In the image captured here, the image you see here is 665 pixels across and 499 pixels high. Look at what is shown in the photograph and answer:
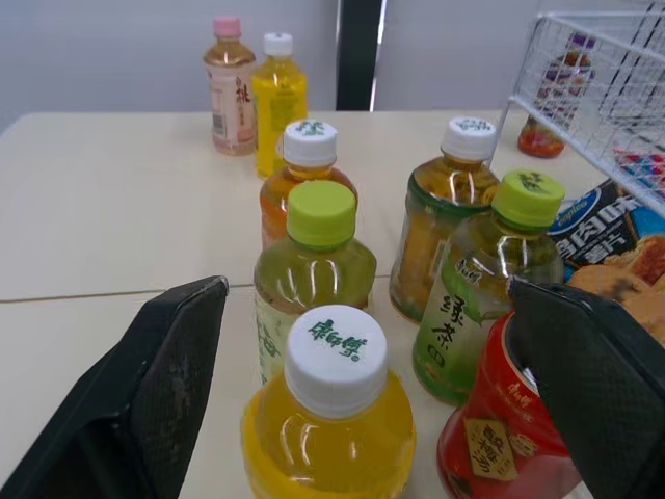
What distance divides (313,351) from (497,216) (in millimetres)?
134

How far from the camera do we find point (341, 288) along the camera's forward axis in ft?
0.609

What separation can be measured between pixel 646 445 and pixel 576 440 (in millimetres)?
16

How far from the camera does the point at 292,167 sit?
23.8 centimetres

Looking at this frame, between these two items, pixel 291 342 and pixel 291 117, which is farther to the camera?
pixel 291 117

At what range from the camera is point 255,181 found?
48.8 centimetres

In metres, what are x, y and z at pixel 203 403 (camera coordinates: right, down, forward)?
(-0.027, 0.031, 0.083)

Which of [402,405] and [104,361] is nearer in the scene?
[104,361]

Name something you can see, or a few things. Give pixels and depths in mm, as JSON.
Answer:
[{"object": "yellow bottle", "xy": [329, 416], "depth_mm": 121}]

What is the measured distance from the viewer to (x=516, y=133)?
0.632 meters

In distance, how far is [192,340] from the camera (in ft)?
0.252

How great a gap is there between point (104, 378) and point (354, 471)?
89mm

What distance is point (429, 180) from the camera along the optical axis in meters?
0.267

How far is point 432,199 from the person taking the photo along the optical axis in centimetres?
26.1

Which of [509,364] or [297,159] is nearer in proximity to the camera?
[509,364]

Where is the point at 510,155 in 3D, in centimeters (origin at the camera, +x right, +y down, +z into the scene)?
(25.0, -13.6, 57.3)

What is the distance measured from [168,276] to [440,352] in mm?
237

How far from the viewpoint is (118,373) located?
0.200 feet
